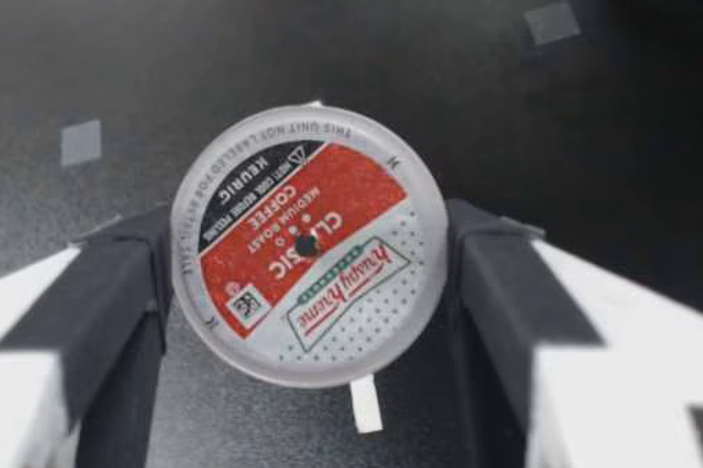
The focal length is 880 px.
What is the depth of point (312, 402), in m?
0.32
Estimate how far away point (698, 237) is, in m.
0.32
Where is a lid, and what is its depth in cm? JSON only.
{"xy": [310, 214], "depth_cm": 12.2}
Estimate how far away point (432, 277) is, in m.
0.12
